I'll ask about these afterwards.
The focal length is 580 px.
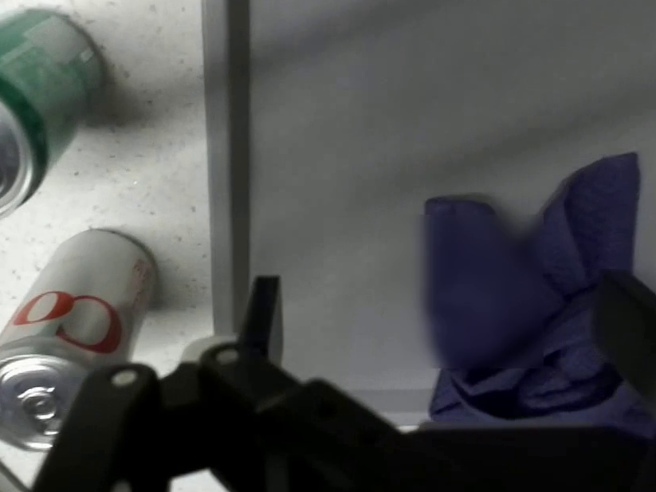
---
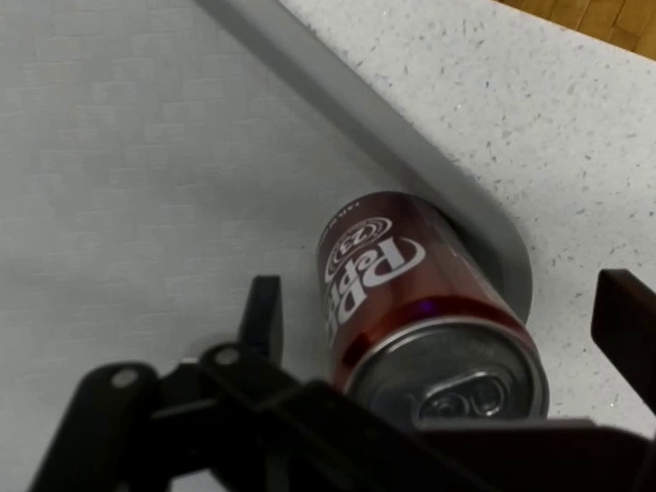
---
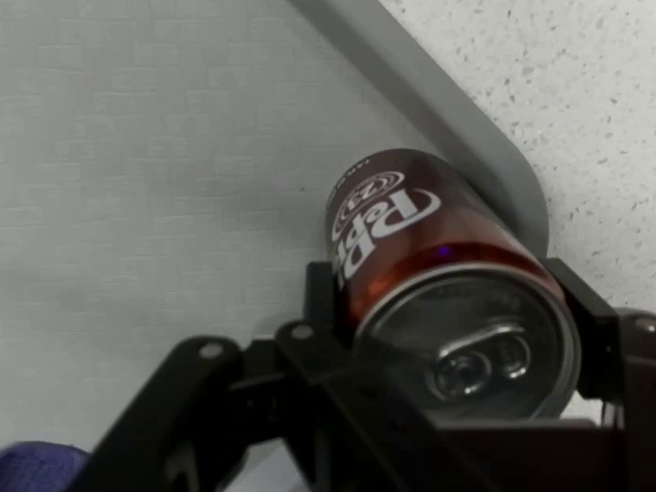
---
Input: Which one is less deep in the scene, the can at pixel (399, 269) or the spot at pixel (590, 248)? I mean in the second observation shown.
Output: the can at pixel (399, 269)
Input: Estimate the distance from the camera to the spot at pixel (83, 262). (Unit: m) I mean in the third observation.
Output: about 0.239 metres
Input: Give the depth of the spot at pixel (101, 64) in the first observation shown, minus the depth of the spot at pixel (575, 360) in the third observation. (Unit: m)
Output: 0.138 metres
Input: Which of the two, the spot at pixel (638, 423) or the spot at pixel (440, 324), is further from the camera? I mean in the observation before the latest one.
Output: the spot at pixel (638, 423)
